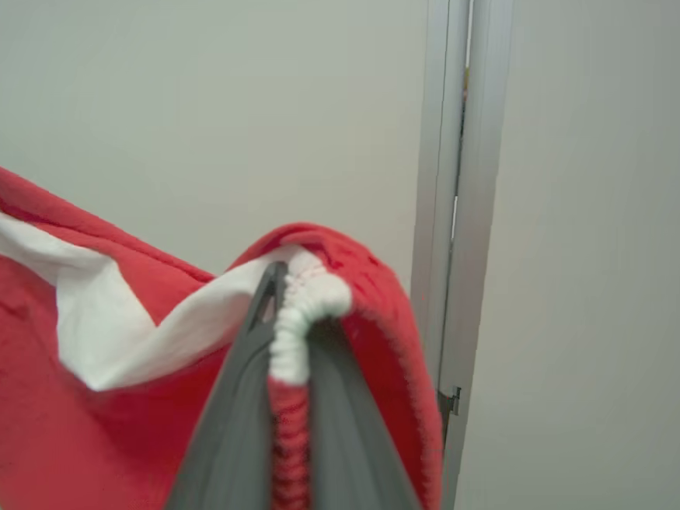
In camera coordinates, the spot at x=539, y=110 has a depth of 0.315 m.
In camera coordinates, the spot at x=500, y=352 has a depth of 0.369 m.
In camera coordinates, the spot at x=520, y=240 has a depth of 0.340 m.
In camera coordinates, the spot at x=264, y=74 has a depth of 0.440 m.
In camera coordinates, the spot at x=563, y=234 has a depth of 0.336 m.
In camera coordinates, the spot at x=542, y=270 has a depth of 0.346 m.
